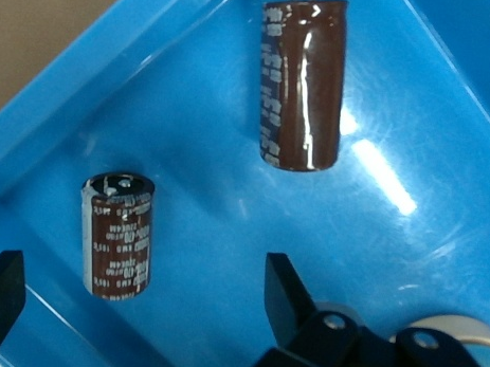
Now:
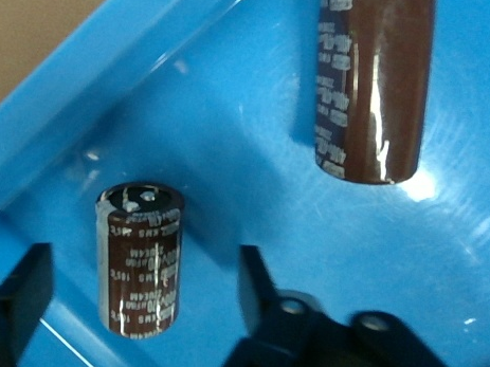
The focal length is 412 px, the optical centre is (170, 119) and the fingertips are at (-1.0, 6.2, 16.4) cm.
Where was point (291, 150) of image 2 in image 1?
[243, 144]
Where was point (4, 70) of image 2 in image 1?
[4, 77]
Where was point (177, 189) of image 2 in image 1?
[149, 177]
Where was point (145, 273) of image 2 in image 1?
[122, 245]
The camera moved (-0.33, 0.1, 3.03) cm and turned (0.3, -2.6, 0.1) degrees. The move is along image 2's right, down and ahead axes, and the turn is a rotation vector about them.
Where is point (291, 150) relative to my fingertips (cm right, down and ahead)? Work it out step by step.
Same point in image 1: (243, 144)
Lens distortion: small
Without the rotation = (243, 144) rotated by (-0.3, 2.6, -0.1) degrees = (263, 146)
Parallax in x = 263 - 291 = -28 px
Pixels from centre = 263 - 170 = 93 px
Depth = (focal length × move right - pixels from centre × move ahead) / parallax = (412 × (-0.33) - 93 × 3.03) / (-28) = (-135.96 - 281.79) / (-28) = -417.75 / (-28) = 14.9 cm
Right of the camera = (x - centre x) × depth / focal length = (291 - 170) × 14.9 / 412 = 4.4 cm
Down from the camera = (y - centre y) × depth / focal length = (150 - 119) × 14.9 / 412 = 1.1 cm
Offset = (right, down, depth) - fingertips = (4.4, 1.1, 14.9) - (-1.0, 6.2, 16.4) = (5.4, -5.1, -1.5) cm
Is that point where the fingertips would close? no
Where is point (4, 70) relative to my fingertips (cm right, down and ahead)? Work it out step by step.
Same point in image 1: (4, 77)
Lens distortion: small
Without the rotation = (4, 77) rotated by (-0.3, 2.6, -0.1) degrees = (25, 80)
Parallax in x = 25 - 4 = 21 px
Pixels from centre = 25 - 170 = -145 px
Depth = (focal length × move right - pixels from centre × move ahead) / parallax = (412 × (-0.33) - (-145) × 3.03) / 21 = (-135.96 - (-439.35)) / 21 = 303.39 / 21 = 14.4 cm
Right of the camera = (x - centre x) × depth / focal length = (4 - 170) × 14.4 / 412 = -5.8 cm
Down from the camera = (y - centre y) × depth / focal length = (70 - 119) × 14.4 / 412 = -1.7 cm
Offset = (right, down, depth) - fingertips = (-5.8, -1.7, 14.4) - (-1.0, 6.2, 16.4) = (-4.8, -7.9, -2.0) cm
Is that point where the fingertips would close? no
